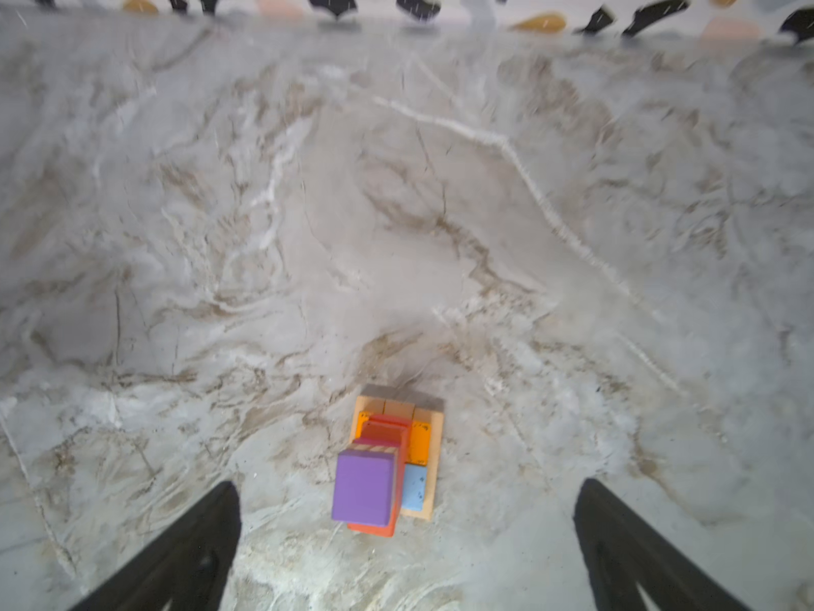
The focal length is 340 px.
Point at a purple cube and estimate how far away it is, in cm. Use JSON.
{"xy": [367, 469], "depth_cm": 17.9}
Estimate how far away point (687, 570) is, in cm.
6.4
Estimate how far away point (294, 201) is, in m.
0.35
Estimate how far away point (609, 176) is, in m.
0.33
